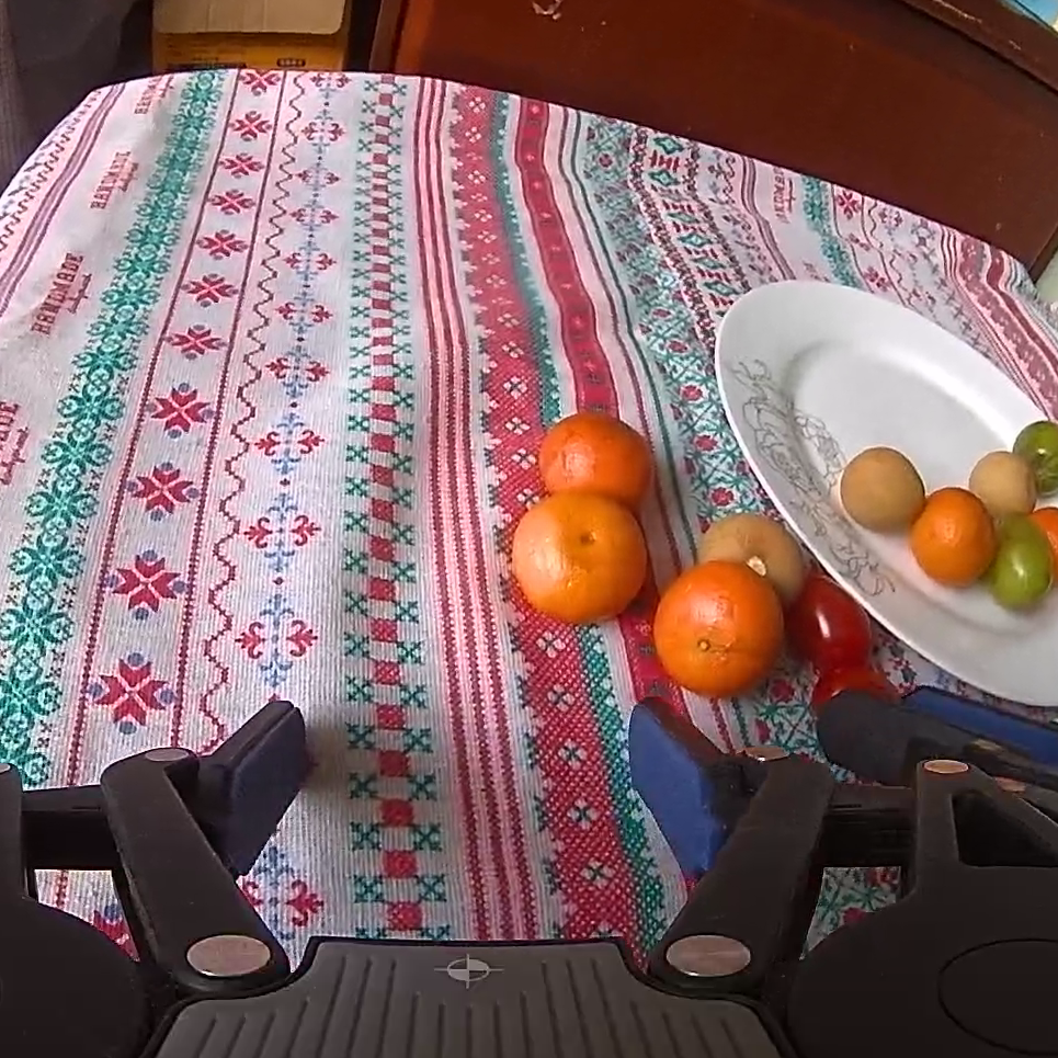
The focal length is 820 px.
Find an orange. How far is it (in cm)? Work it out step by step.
Pixel: (576, 547)
Edges: (513, 567), (645, 548)
Apparent size = √((645 - 513)² + (567 - 548)²) = 133 px
Real size ≈ 3.2 cm
Depth = focal length × real size / apparent size = 820 × 3.2 / 133 = 19.7 cm
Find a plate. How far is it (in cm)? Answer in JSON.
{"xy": [826, 368], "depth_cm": 29.9}
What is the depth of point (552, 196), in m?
0.334
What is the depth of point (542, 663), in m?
0.195
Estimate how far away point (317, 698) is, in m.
0.173
